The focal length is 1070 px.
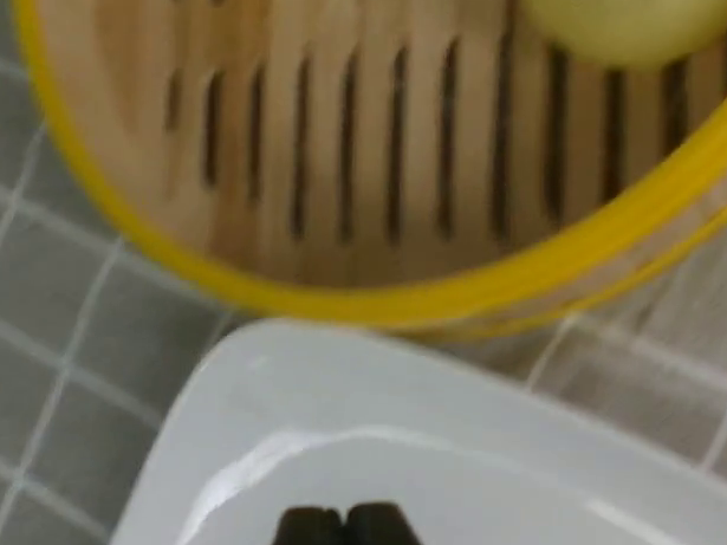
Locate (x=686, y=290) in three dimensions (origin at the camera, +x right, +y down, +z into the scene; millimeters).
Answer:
(85, 5, 290)

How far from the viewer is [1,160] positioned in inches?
15.29

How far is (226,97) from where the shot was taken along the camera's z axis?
1.022ft

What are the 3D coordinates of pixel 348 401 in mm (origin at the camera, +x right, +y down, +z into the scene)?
(-4, 37, 305)

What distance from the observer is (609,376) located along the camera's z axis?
0.955 ft

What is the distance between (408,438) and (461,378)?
27 millimetres

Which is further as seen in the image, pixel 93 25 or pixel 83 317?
pixel 83 317

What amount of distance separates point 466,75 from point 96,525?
0.620 ft

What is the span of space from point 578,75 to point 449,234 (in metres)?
0.051

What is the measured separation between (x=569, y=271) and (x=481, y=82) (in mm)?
66

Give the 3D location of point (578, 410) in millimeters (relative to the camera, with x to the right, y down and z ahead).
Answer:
(57, 37, 290)

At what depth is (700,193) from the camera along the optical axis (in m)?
0.237

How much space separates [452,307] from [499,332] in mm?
57

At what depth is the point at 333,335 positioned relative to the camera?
29.8 cm

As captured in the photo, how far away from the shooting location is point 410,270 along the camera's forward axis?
0.283m

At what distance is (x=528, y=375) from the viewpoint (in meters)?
0.298

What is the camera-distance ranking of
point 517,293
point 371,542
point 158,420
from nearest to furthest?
1. point 371,542
2. point 517,293
3. point 158,420

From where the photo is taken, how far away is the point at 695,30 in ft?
0.842

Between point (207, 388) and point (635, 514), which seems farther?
point (207, 388)

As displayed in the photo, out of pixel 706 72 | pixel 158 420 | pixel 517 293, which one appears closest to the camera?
pixel 517 293

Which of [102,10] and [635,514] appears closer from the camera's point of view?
[635,514]

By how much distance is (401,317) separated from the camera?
0.825 feet

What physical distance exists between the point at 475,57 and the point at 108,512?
0.615 ft
